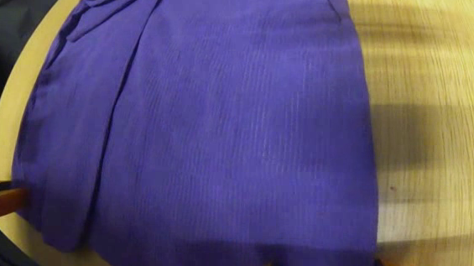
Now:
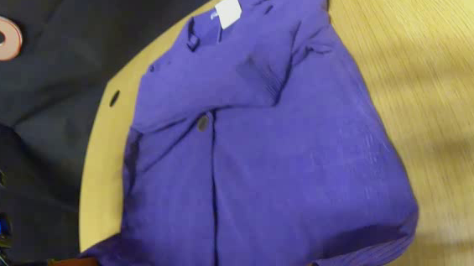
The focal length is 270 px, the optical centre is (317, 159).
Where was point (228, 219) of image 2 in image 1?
[135, 80]
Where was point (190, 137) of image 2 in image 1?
[134, 4]
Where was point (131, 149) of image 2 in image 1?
[71, 21]
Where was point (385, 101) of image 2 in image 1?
out of view
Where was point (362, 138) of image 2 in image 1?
[320, 14]
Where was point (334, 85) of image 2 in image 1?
out of view
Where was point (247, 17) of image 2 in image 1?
out of view
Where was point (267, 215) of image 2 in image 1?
[180, 76]
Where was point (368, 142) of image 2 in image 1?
[326, 18]
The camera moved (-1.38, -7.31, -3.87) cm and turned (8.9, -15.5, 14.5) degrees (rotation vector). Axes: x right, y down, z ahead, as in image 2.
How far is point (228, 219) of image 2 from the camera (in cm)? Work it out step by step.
Match in image 1: (135, 80)
Lens distortion: too large to triangulate
Estimated depth ≈ 24.0 cm
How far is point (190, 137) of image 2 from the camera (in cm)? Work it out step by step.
Match in image 1: (134, 4)
Lens distortion: too large to triangulate
Estimated depth ≈ 29.6 cm
